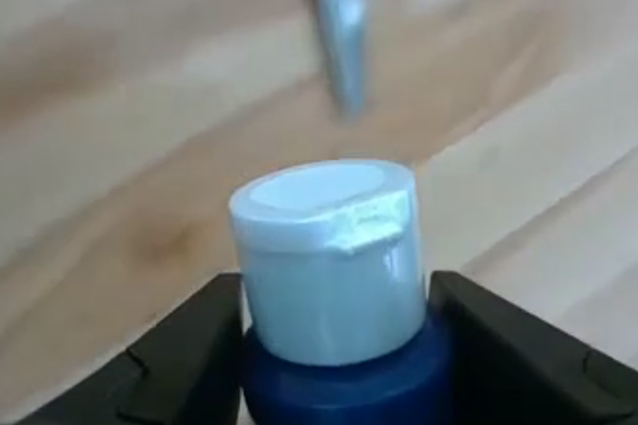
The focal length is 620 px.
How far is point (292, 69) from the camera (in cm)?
17.4
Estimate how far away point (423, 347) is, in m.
0.083
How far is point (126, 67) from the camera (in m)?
0.158
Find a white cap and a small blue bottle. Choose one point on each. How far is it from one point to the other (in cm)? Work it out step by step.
White cap: at (322, 214), depth ≈ 7.7 cm
Small blue bottle: at (347, 345), depth ≈ 7.9 cm
Gap in the image plane ≈ 1.7 cm
Depth gap = 7.9 − 7.7 = 0.2 cm
Straight-line distance = √(gap in the image plane² + depth gap²) = √(1.7² + 0.2²) = 1.7 cm
